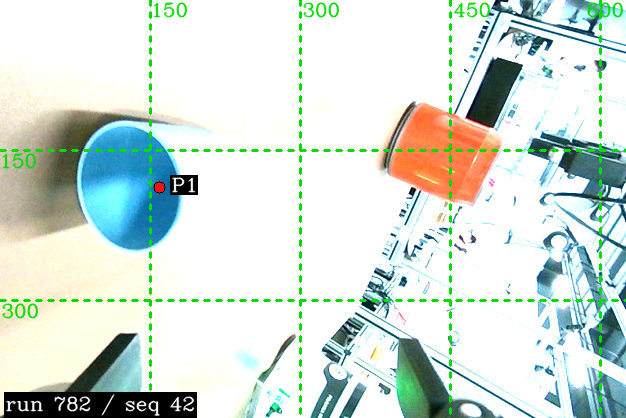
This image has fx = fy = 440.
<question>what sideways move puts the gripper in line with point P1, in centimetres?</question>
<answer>9.1 centimetres left</answer>
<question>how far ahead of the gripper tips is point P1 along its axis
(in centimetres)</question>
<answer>15.9 centimetres</answer>
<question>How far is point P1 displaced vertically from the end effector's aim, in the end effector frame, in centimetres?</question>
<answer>5.6 centimetres up</answer>
